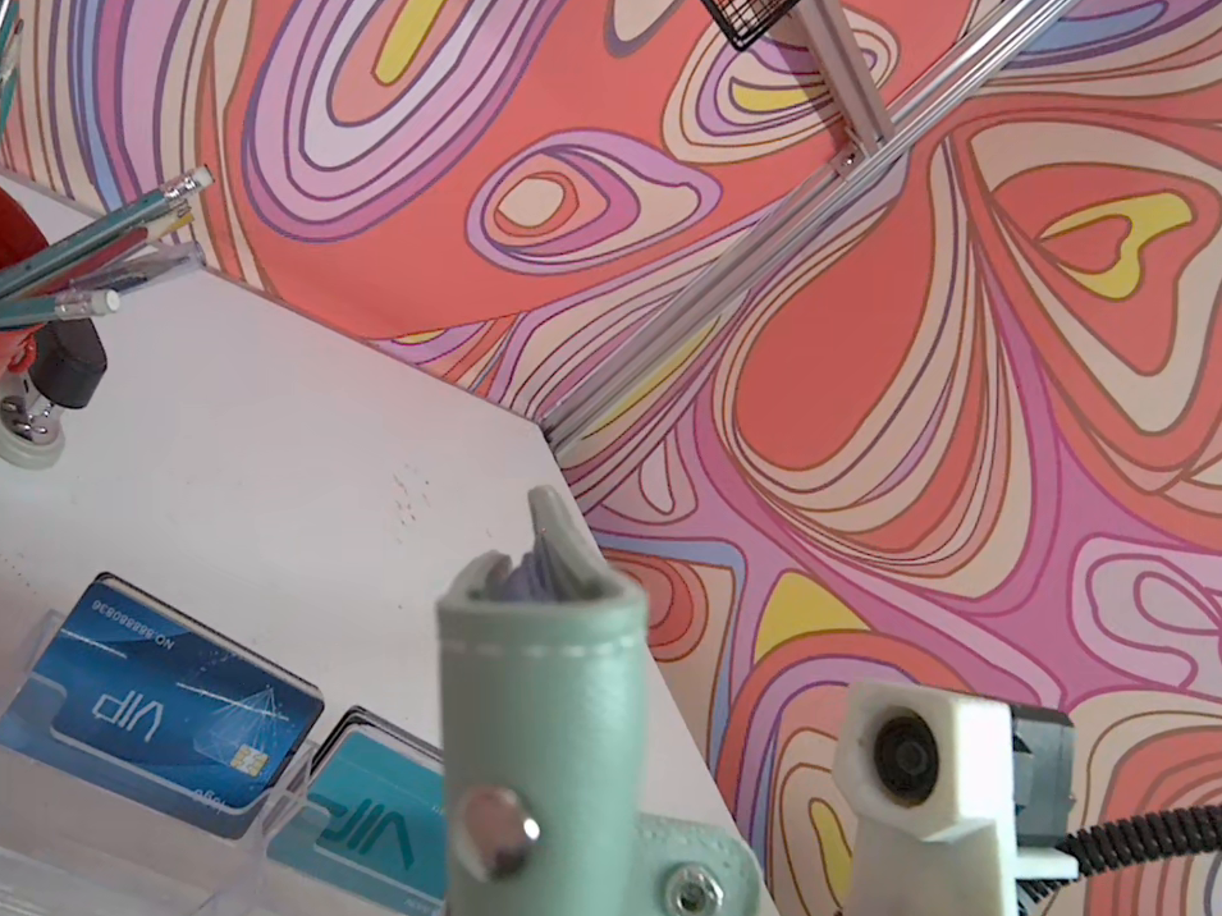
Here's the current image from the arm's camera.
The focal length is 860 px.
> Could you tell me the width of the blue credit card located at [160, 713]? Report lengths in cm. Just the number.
5.6
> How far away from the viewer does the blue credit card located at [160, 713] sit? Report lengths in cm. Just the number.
28.0
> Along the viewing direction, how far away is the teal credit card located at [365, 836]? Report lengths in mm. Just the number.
321
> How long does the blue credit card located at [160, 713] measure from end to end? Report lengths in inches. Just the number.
3.4
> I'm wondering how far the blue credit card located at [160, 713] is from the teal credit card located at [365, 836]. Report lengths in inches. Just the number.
3.5
